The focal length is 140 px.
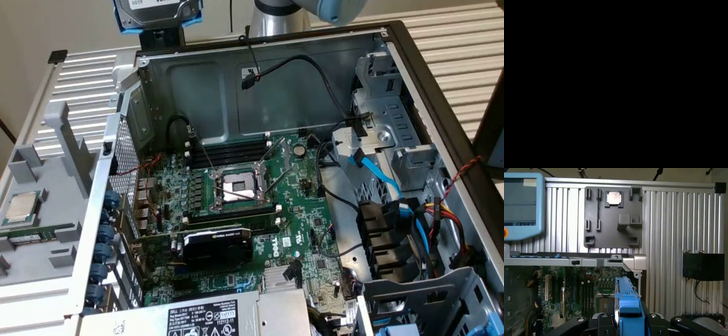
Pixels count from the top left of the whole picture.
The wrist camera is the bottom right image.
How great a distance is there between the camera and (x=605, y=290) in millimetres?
476

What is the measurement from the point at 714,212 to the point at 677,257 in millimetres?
219

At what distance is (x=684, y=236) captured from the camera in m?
0.504

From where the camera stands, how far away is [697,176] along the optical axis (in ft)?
4.451

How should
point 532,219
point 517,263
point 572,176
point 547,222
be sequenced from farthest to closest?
point 572,176, point 547,222, point 532,219, point 517,263

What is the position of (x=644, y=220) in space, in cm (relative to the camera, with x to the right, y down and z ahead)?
(10.7, -12.2, 51.1)

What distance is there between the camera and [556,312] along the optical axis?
0.472m

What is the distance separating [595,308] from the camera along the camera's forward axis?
0.474 m

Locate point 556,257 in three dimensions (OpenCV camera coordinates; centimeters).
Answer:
(-14.5, 1.0, 33.8)

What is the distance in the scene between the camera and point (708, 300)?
0.506 metres

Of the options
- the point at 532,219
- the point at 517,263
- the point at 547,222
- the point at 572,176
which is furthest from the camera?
the point at 572,176

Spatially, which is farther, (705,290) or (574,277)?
(705,290)

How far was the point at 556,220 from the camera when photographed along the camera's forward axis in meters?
0.489

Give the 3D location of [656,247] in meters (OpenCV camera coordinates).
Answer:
(0.149, -0.022, 0.503)

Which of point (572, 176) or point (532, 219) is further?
point (572, 176)

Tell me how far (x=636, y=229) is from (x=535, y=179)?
0.382 m

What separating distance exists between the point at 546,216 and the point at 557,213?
43mm

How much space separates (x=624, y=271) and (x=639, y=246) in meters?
0.104

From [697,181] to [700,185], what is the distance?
1088 millimetres

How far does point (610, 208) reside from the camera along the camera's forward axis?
0.490 meters

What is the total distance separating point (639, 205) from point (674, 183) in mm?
159

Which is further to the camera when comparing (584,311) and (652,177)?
(652,177)

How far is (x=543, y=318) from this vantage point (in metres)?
0.470
